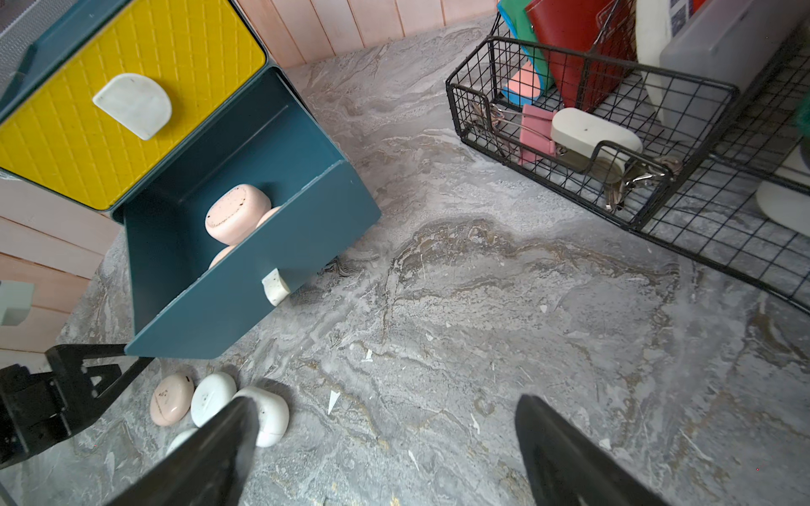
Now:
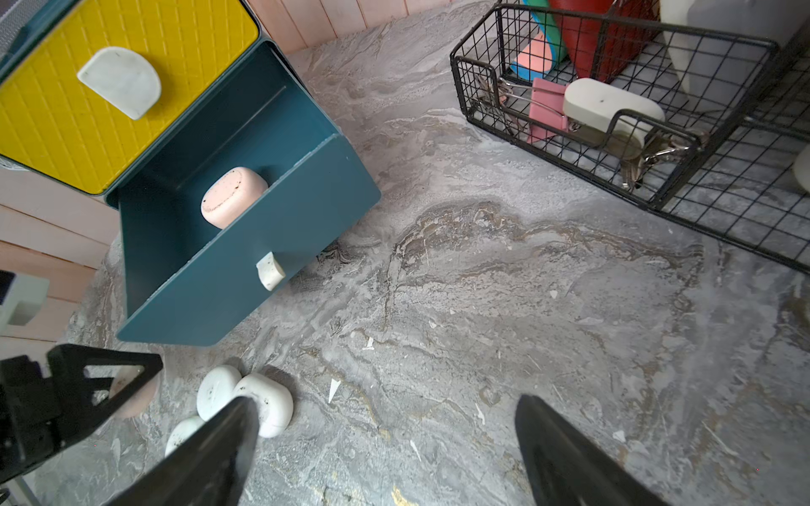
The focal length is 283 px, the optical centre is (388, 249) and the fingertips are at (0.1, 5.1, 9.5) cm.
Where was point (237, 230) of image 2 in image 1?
[245, 250]
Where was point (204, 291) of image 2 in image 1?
[211, 306]
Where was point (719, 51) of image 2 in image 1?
[688, 91]
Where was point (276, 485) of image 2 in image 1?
[276, 497]
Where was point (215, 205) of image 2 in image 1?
[220, 221]
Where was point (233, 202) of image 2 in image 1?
[238, 218]
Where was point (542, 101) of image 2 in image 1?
[531, 126]
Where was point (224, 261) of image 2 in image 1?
[231, 279]
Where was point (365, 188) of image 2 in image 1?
[367, 208]
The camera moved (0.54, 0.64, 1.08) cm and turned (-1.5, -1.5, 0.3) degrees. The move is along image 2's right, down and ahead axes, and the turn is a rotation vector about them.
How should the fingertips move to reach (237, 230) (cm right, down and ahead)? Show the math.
Match in image 1: (245, 250)
Lens distortion: small
With the camera's turn undone = (245, 250) rotated by (1.5, 1.5, -0.3) degrees = (254, 243)
Disparity in x = 254 − 237 = 17 px
Pixels from centre = 254 − 388 = -134 px
Depth = (focal length × move right − pixels from centre × move ahead) ÷ disparity = (283 × 0.54 − (-134) × 1.08) ÷ 17 = (152.82 − (-144.72)) ÷ 17 = 297.54 ÷ 17 = 17.5 cm
Right of the camera ≈ -9.3 cm
Down from the camera ≈ -1.0 cm
From the fingertips = (right, down, depth) − fingertips = (-9.3, -1.0, 17.5) − (0.1, 5.1, 9.5) = (-9.4, -6.1, 8.0) cm
If I closed now, would that point be between the fingertips? no
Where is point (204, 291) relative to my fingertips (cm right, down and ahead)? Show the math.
Match in image 1: (211, 306)
Lens distortion: small
With the camera's turn undone = (211, 306) rotated by (1.5, 1.5, -0.3) degrees = (222, 298)
Disparity in x = 222 − 204 = 18 px
Pixels from centre = 222 − 388 = -166 px
Depth = (focal length × move right − pixels from centre × move ahead) ÷ disparity = (283 × 0.54 − (-166) × 1.08) ÷ 18 = (152.82 − (-179.28)) ÷ 18 = 332.1 ÷ 18 = 18.5 cm
Right of the camera = (x − centre x) × depth ÷ focal length = (204 − 388) × 18.5 ÷ 283 = -12.0 cm
Down from the camera = (y − centre y) × depth ÷ focal length = (291 − 249) × 18.5 ÷ 283 = 2.7 cm
From the fingertips = (right, down, depth) − fingertips = (-12.0, 2.7, 18.5) − (0.1, 5.1, 9.5) = (-12.1, -2.4, 9.0) cm
If I closed now, would that point be between the fingertips? no
